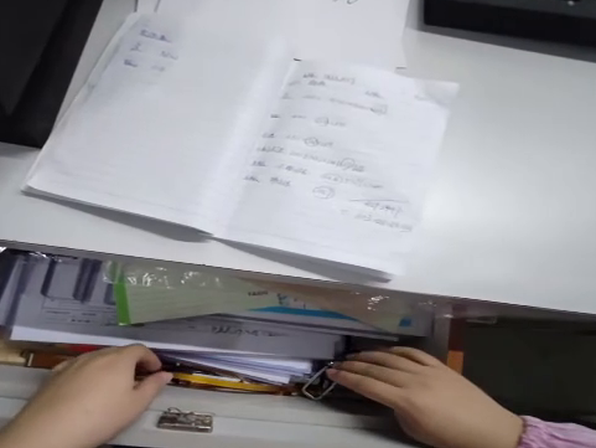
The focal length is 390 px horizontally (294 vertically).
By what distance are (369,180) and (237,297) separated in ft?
0.571

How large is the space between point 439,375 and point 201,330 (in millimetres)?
214

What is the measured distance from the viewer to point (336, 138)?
304mm

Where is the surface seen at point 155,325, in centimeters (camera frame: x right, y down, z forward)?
(-13.6, 12.8, 35.0)

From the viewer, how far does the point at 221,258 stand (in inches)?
10.21

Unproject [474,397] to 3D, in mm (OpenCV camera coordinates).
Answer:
(136, 178, 297)

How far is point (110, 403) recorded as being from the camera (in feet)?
0.726

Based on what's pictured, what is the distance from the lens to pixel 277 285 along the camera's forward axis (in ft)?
1.171

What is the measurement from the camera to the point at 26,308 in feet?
1.065

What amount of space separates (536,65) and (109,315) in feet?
1.596

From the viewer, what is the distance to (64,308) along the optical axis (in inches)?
13.14

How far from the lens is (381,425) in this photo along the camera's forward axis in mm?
320

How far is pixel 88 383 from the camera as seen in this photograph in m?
0.225

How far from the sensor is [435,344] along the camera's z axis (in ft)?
1.230

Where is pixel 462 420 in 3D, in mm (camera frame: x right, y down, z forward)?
(120, 189, 276)
